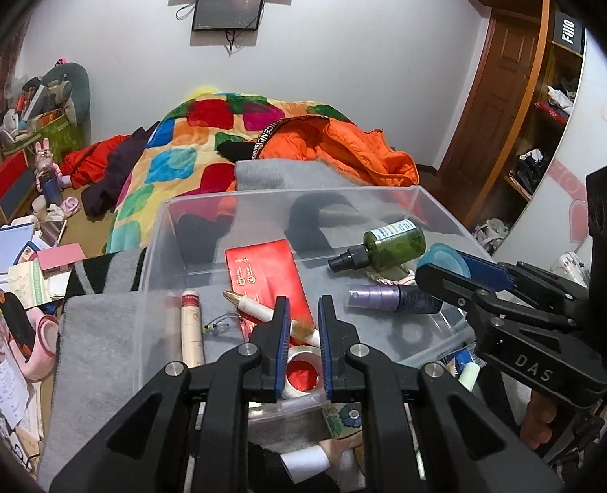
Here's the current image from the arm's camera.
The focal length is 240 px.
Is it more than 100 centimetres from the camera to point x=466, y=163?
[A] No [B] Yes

B

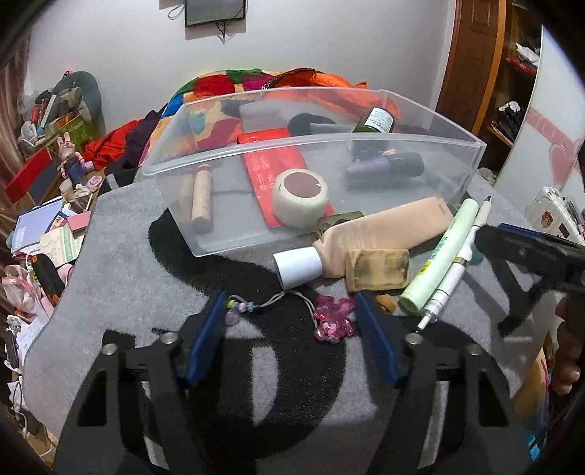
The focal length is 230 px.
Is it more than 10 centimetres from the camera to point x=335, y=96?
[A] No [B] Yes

B

